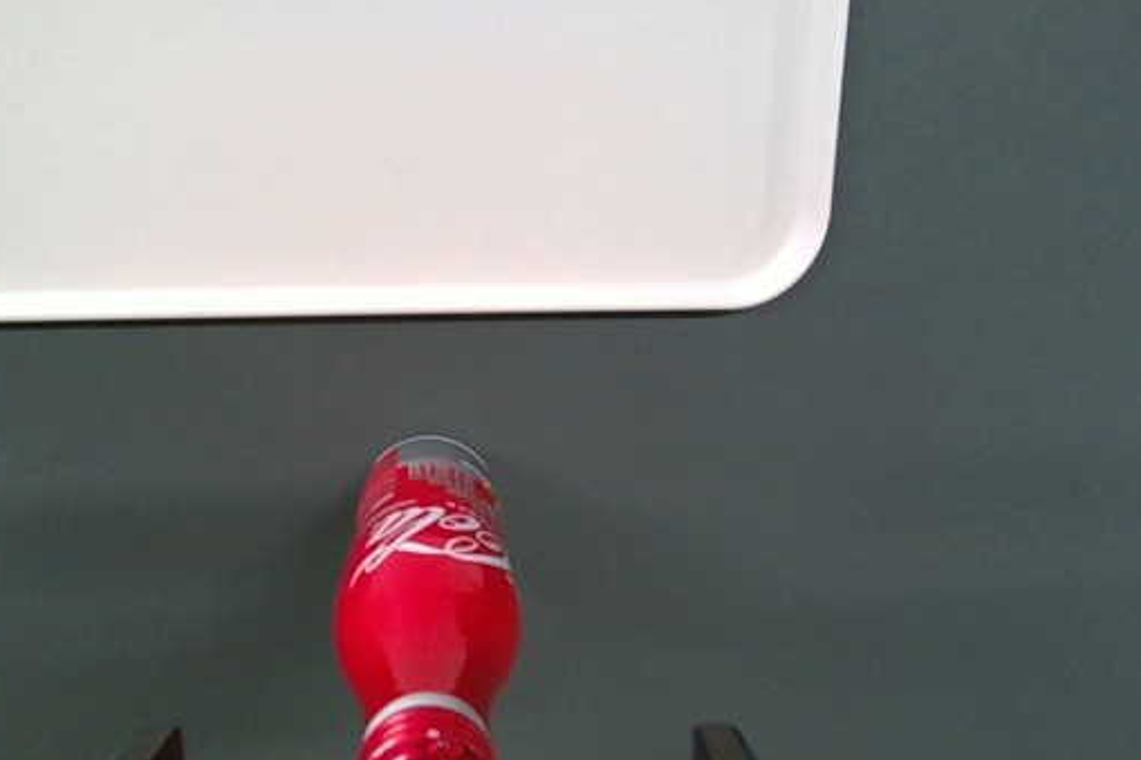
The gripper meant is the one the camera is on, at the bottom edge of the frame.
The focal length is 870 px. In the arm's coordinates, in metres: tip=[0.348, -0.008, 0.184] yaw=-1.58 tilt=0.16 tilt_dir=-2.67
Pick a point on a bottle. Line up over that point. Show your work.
Bottle: pixel (424, 610)
Where the gripper would land: (426, 576)
Error right in the picture ≈ -0.001 m
Error up in the picture ≈ -0.005 m
Picture right, in the arm's axes = (cos(yaw), sin(yaw)) = (cos(-1.58), sin(-1.58)) = (-0.009, -1.000)
Picture up, in the arm's axes = (-sin(yaw), cos(yaw)) = (1.000, -0.009)
Move = error right * picture right + error up * picture up = -0.001 * (-0.009, -1.000) + (-0.005) * (1.000, -0.009) = (-0.005, 0.001) m
New position = tip + move = (0.348, -0.008) + (-0.005, 0.001) = (0.343, -0.007) m
Length of the move = sqrt((-0.005)^2 + 0.001^2) = 0.005 m
Lined up before the move (within 0.02 m)? 0.005 < 0.02, so yes
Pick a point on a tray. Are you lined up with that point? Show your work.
Tray: pixel (52, 113)
Where the gripper would land: (426, 576)
Error right in the picture ≈ -0.122 m
Error up in the picture ≈ 0.128 m
Picture right, in the arm's axes = (cos(yaw), sin(yaw)) = (cos(-1.58), sin(-1.58)) = (-0.009, -1.000)
Picture up, in the arm's axes = (-sin(yaw), cos(yaw)) = (1.000, -0.009)
Move = error right * picture right + error up * picture up = -0.122 * (-0.009, -1.000) + 0.128 * (1.000, -0.009) = (0.129, 0.121) m
New position = tip + move = (0.348, -0.008) + (0.129, 0.121) = (0.477, 0.113) m
Length of the move = sqrt(0.129^2 + 0.121^2) = 0.177 m
Lined up (within 0.02 m)? 0.177 >= 0.02, so no
